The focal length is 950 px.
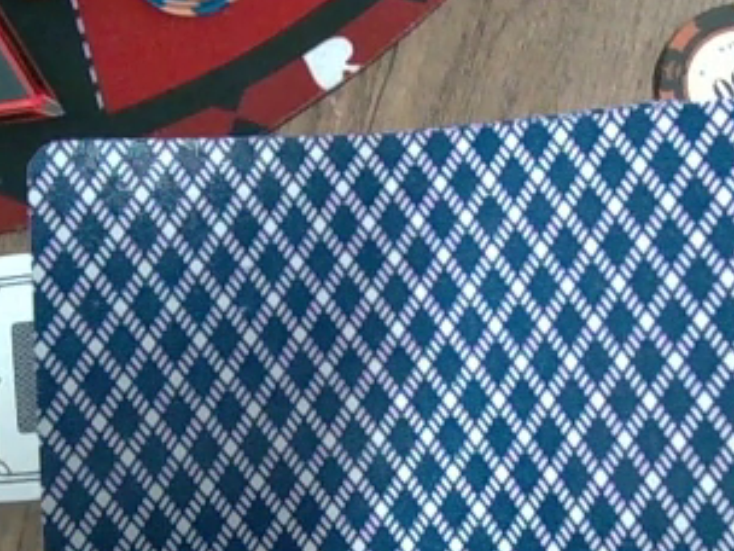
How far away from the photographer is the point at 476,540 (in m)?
0.071

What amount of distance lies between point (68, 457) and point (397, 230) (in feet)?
0.104

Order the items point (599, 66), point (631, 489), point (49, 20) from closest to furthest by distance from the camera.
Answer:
point (631, 489) → point (599, 66) → point (49, 20)

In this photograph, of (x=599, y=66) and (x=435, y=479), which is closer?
(x=435, y=479)

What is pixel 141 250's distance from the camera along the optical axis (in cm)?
7.7

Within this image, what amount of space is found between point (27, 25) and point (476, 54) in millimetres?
131

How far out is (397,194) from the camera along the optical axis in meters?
0.075

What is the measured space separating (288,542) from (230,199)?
2.8 cm

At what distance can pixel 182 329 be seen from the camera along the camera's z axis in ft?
0.250

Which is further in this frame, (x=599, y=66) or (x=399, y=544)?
(x=599, y=66)

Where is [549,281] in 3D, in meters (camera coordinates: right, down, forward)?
(0.014, 0.000, 0.071)

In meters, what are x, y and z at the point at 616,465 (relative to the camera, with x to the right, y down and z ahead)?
(0.019, 0.014, 0.070)

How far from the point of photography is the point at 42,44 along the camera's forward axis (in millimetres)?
273

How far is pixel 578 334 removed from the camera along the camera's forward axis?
71 millimetres

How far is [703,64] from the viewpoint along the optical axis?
23.3cm

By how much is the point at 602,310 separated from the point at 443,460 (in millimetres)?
17

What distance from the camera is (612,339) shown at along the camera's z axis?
0.070 m

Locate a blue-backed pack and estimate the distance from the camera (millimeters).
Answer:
(409,474), 72 millimeters
